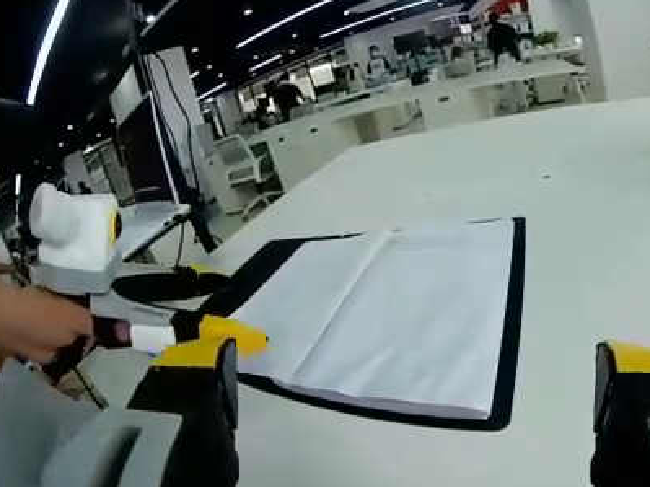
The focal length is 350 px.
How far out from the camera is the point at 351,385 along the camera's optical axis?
0.29 metres

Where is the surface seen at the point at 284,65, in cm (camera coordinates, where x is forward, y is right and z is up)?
(552.0, -86.0, 307.6)

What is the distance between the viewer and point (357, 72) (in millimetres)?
5388

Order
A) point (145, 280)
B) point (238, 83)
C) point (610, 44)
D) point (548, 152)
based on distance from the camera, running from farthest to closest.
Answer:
point (238, 83)
point (610, 44)
point (548, 152)
point (145, 280)

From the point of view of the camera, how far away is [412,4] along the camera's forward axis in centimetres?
484.2

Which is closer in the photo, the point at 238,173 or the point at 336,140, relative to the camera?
the point at 336,140

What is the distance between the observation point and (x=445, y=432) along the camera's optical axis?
22.0 cm

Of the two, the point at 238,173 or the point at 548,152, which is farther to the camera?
the point at 238,173

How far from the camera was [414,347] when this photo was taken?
29.4 centimetres

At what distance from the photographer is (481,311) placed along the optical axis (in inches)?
11.62

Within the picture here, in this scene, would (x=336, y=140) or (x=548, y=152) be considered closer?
(x=548, y=152)

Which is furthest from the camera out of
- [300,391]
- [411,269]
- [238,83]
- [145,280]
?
[238,83]

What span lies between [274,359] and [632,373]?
0.34 m

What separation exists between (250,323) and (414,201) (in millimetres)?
365

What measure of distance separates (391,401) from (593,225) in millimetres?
324

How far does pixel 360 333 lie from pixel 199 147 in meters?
3.94

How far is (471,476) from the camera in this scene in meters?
0.18

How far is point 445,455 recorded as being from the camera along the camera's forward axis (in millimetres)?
204

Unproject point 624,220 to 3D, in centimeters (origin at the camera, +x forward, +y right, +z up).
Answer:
(30.5, 36.4, 1.6)

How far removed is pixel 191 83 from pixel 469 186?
16.395 ft

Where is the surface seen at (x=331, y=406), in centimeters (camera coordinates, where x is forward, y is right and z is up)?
(28.9, -0.1, -14.8)

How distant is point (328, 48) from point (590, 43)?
4613 mm

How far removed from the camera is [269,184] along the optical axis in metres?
3.50
